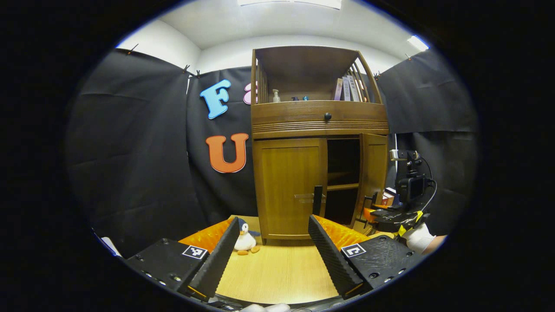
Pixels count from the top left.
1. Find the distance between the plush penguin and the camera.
I'd estimate 507 mm.
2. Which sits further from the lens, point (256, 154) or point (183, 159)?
point (183, 159)
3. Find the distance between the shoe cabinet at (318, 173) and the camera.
It's about 478 mm away.
